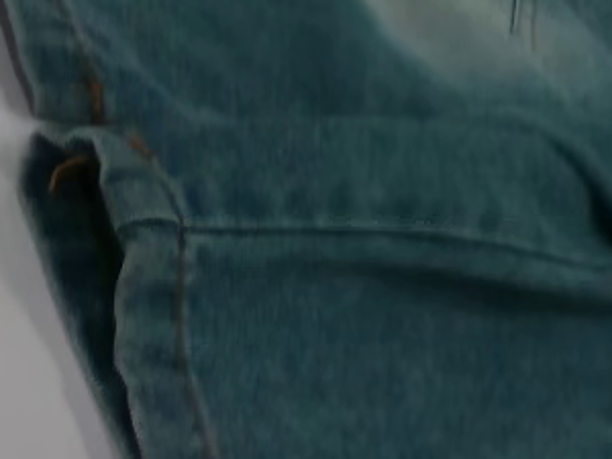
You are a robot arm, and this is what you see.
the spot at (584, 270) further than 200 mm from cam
yes
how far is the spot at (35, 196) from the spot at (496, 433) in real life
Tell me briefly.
Just about 127 mm.
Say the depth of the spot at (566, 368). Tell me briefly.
The spot at (566, 368) sits about 344 mm away.
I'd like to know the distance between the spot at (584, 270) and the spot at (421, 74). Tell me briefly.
About 90 mm.
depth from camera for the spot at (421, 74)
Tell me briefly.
409 mm or so.
